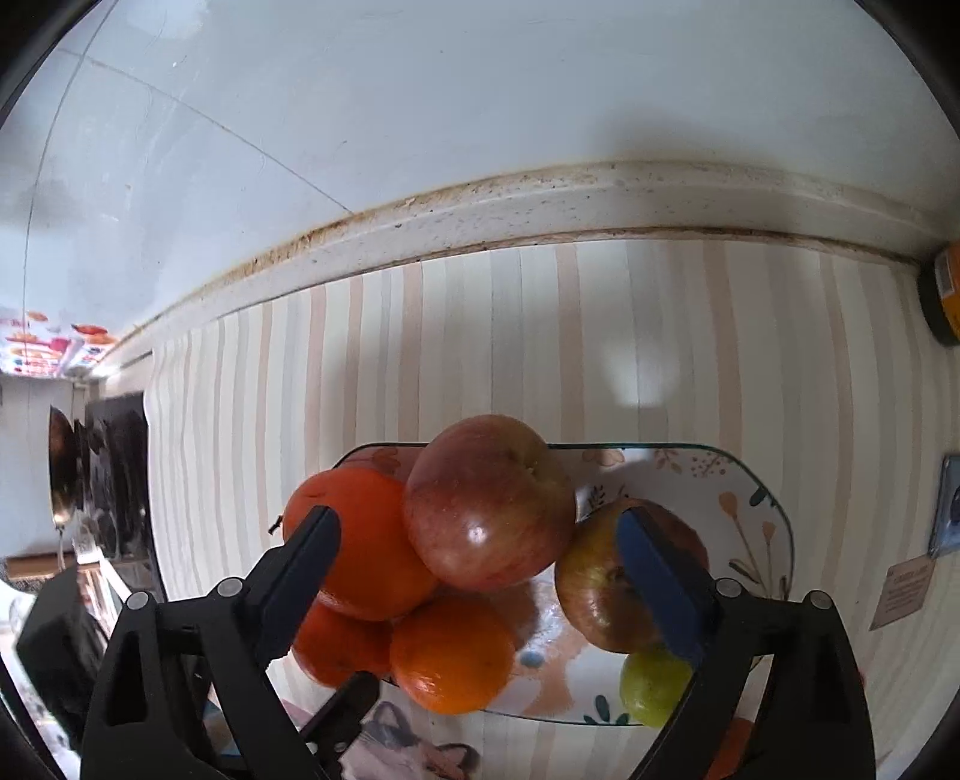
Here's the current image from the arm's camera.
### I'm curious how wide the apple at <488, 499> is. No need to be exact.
approximately 6 centimetres

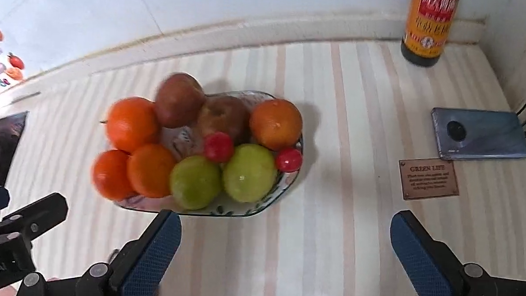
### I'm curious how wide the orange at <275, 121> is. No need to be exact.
approximately 5 centimetres

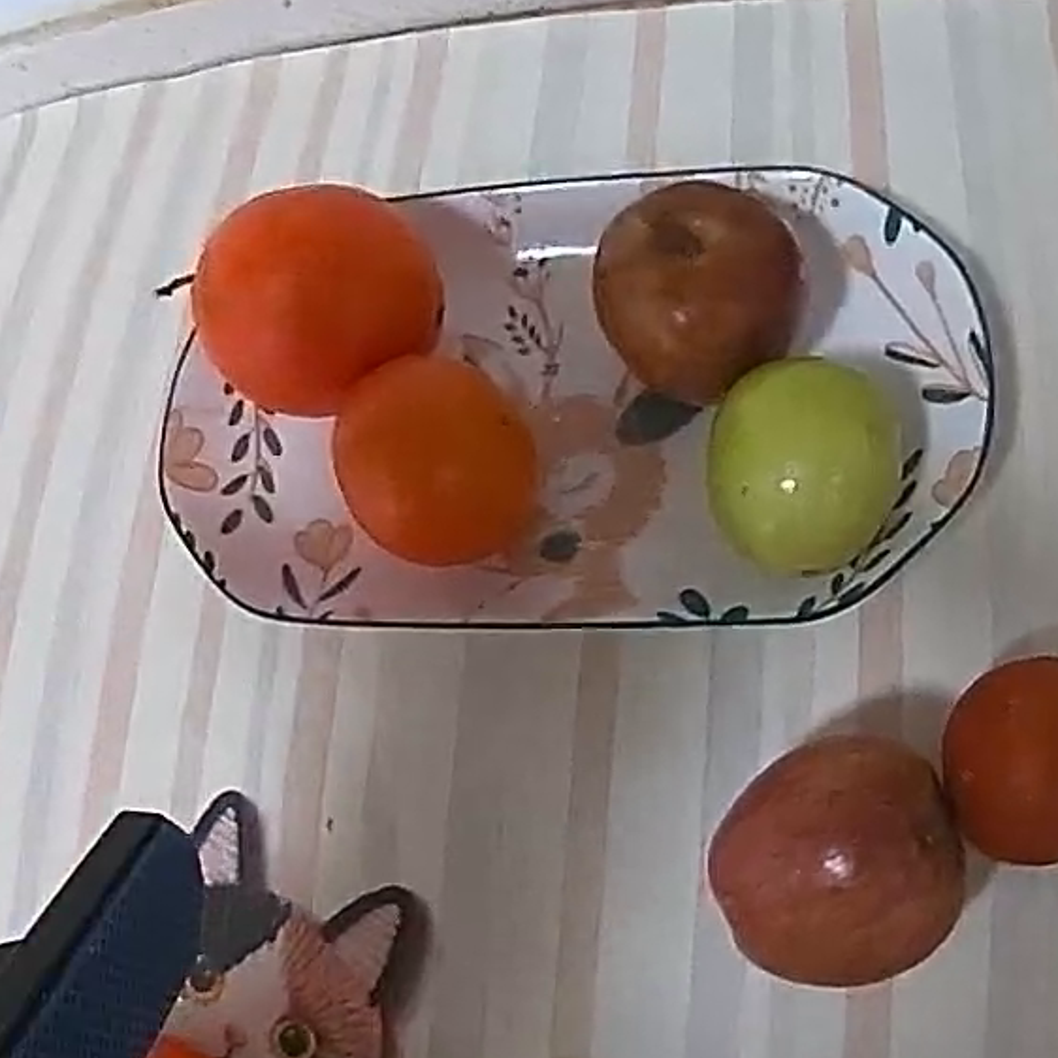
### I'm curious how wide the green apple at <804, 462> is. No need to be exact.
approximately 5 centimetres

